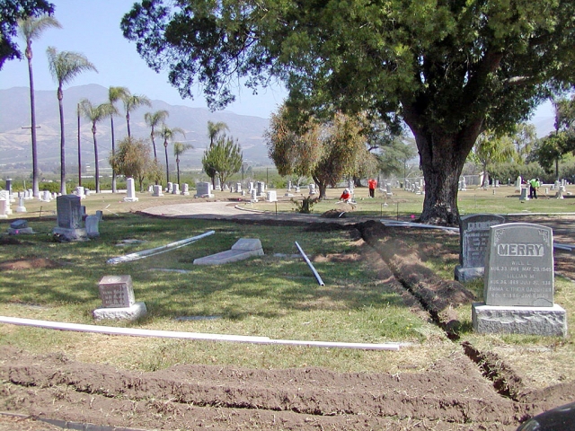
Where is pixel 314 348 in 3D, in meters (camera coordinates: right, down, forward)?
(0.29, 1.40, 5.98)

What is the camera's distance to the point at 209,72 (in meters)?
18.5

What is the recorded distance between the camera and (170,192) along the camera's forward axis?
57.6 metres

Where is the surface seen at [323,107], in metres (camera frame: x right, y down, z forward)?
(1.00, -2.97, 15.59)

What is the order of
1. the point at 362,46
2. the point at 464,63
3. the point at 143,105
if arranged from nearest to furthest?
1. the point at 362,46
2. the point at 464,63
3. the point at 143,105

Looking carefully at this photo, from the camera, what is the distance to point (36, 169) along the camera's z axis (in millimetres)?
45656

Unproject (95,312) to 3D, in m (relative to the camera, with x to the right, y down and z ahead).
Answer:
(-2.45, 1.25, 7.27)

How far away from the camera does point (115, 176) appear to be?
59.8m

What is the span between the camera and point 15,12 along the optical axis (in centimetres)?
1691

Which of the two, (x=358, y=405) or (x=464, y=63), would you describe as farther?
(x=464, y=63)

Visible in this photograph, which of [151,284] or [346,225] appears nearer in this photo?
[151,284]

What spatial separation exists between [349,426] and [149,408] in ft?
5.40

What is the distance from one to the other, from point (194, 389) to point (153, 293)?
4.05m

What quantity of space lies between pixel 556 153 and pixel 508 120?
26.8 m

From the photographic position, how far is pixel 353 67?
13336 mm

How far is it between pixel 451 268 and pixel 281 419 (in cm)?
659

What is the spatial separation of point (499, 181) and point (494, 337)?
255 ft

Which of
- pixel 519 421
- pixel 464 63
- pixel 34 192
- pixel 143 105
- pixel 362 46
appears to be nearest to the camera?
pixel 519 421

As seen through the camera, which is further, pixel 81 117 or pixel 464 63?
pixel 81 117

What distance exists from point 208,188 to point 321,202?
43.0 ft

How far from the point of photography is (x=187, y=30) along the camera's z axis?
17.0 m

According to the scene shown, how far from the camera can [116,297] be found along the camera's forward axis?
7270mm

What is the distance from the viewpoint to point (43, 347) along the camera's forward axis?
622 centimetres
